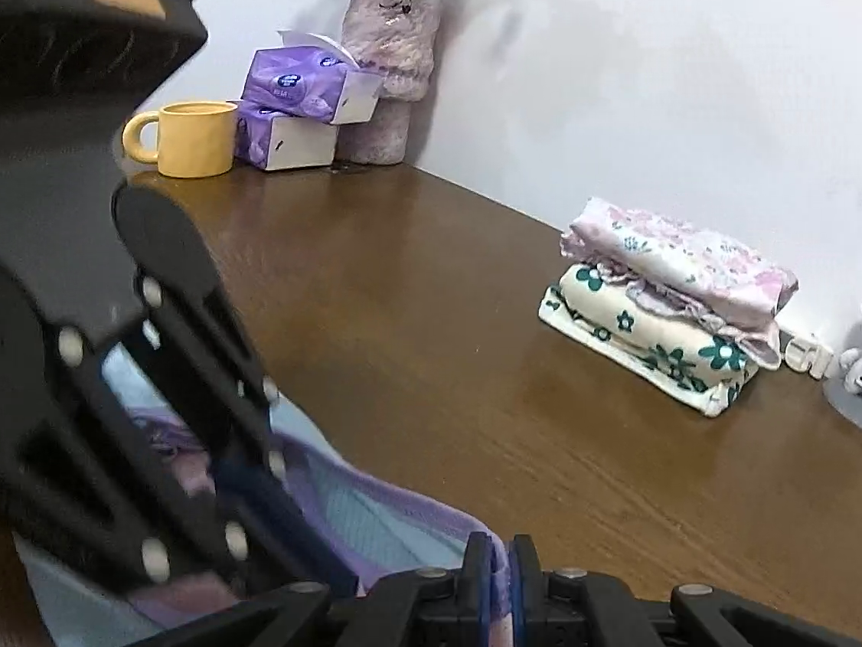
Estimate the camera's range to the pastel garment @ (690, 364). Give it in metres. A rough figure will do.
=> 0.38 m.
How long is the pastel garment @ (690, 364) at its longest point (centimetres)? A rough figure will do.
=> 17 cm.
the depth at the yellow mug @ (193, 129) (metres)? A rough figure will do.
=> 0.51 m.
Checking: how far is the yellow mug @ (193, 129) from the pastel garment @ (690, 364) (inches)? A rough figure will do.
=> 22 in.
